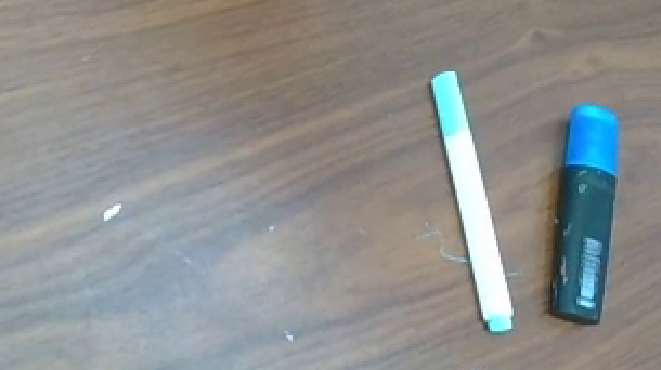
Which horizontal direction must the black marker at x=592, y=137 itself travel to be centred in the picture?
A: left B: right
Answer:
A
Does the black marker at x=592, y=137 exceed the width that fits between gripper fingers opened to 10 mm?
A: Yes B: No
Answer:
A
